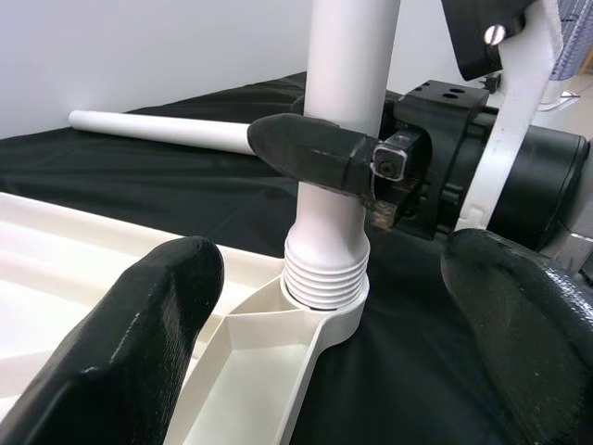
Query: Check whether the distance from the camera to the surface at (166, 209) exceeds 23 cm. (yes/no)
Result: Yes
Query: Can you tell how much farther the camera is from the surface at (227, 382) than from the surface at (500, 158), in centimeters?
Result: 6.3
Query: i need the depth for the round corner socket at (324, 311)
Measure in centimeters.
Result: 18.2
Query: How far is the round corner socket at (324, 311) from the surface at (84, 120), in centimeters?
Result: 48.0
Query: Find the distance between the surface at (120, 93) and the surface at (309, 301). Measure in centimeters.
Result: 49.1
